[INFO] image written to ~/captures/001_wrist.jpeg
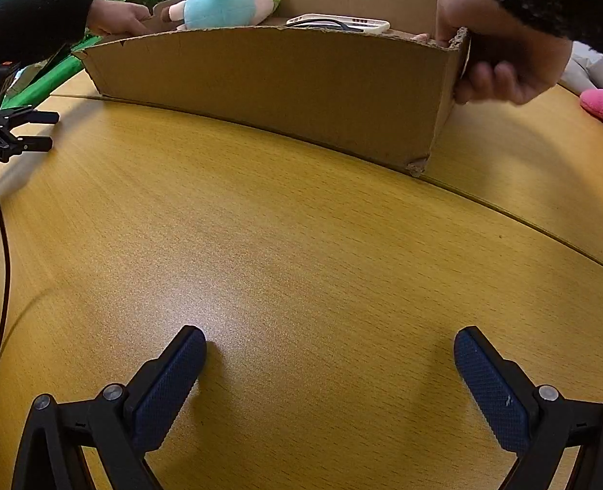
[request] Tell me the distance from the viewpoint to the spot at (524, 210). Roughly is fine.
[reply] 145 millimeters
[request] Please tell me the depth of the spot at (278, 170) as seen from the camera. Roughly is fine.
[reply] 176 millimeters
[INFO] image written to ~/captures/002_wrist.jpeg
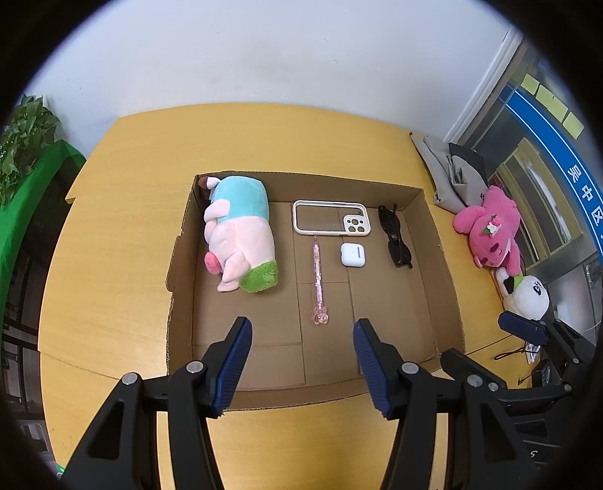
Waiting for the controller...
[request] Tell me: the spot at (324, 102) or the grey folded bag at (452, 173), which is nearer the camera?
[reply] The grey folded bag at (452, 173)
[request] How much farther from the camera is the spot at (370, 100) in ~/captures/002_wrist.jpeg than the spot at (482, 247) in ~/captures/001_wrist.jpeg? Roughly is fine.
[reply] 381 millimeters
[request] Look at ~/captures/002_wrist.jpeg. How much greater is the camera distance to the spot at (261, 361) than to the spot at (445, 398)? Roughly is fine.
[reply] 213 millimeters
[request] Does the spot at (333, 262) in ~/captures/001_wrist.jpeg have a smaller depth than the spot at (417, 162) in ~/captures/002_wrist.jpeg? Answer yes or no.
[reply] Yes
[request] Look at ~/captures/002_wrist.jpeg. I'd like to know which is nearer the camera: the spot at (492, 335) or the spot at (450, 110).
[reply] The spot at (492, 335)
